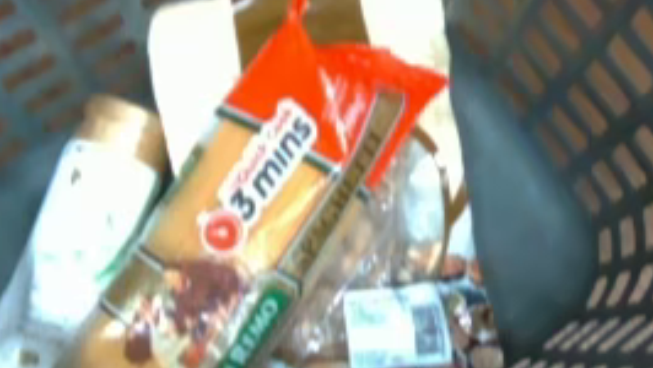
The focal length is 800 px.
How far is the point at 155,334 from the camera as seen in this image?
0.346 meters

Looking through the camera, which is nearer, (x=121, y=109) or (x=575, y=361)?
(x=575, y=361)

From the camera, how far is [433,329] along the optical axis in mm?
380

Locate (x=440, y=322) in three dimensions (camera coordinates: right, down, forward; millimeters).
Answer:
(55, 67, 381)

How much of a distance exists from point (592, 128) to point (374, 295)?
13.1 cm

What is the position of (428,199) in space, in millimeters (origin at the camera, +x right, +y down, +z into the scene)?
(51, 8, 397)

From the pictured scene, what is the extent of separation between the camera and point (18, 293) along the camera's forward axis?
0.382 metres

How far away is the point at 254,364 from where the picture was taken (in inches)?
13.82

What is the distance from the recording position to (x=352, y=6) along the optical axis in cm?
42.6

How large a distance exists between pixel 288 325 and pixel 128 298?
0.071 meters

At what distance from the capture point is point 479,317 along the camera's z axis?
387 millimetres

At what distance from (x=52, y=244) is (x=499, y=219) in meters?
0.226

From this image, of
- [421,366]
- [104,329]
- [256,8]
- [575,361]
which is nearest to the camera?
[575,361]

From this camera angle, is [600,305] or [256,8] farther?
[256,8]

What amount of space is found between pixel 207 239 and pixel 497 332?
0.160 m

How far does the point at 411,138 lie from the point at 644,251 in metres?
0.123

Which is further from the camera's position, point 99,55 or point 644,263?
point 99,55

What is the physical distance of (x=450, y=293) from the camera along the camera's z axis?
1.272ft

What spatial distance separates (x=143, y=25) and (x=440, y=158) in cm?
15.8

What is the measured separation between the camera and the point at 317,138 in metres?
0.352

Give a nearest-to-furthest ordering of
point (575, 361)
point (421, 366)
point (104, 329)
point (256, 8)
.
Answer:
point (575, 361) < point (104, 329) < point (421, 366) < point (256, 8)

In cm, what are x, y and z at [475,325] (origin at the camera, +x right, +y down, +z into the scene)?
(7.3, 6.9, 38.5)

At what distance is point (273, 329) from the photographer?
1.153 ft
